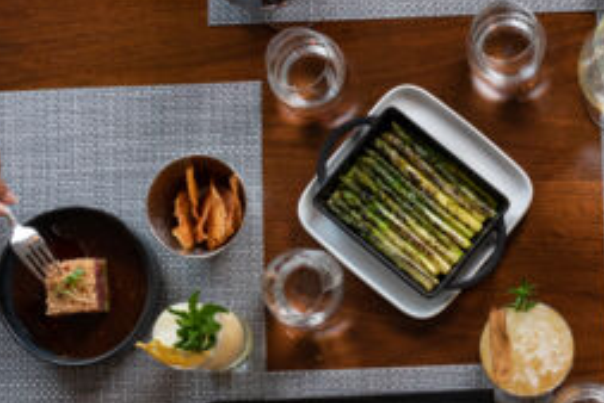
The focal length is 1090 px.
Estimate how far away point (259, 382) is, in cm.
115.6
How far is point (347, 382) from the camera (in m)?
1.150
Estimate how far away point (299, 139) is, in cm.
116.9
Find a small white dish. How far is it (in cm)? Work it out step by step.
Pixel: (454, 144)
Edge pixels: (354, 273), (478, 132)
Size in pixels = √((478 − 354)² + (273 − 132)²) = 188 px
Actual size ≈ 19.8 cm
Distance = focal length × actual size ÷ size in pixels = 1090 × 19.8 ÷ 188 = 114.8 cm
